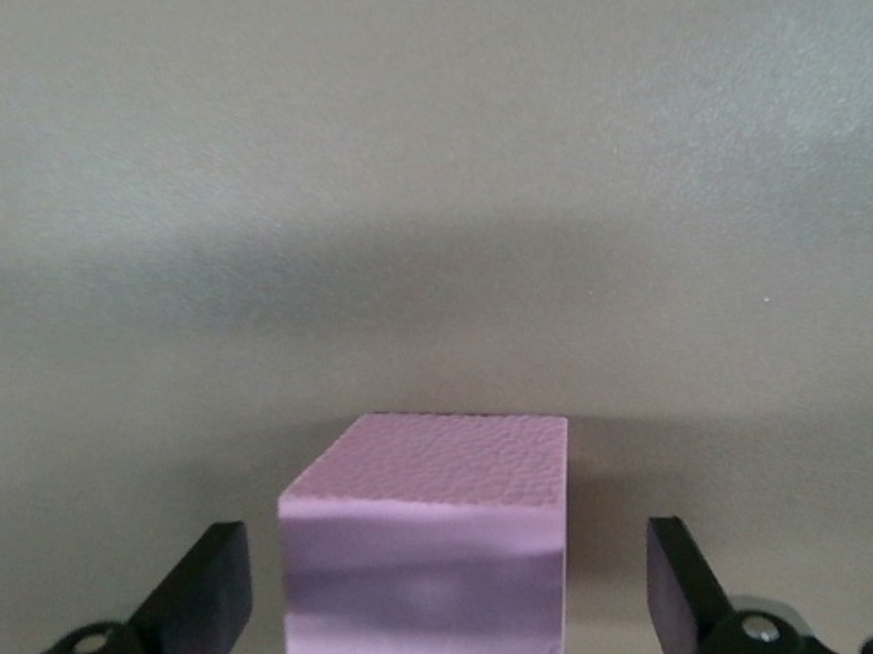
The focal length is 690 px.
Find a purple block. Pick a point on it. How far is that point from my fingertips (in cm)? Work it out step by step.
Where the fingertips would meet: at (450, 529), depth ≈ 16.4 cm
Purple block: at (426, 524), depth ≈ 13.0 cm
Ahead = object depth - fingertip depth = 13.0 - 16.4 = -3.4 cm
Right of the fingertips ≈ -0.2 cm
Down from the fingertips ≈ -1.3 cm
Straight-line distance = √(ahead² + right² + down²) = √((-3.4)² + (-0.2)² + (-1.3)²) = 3.6 cm
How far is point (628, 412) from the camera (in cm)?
18.9
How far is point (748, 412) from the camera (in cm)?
18.6
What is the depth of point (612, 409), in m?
0.190
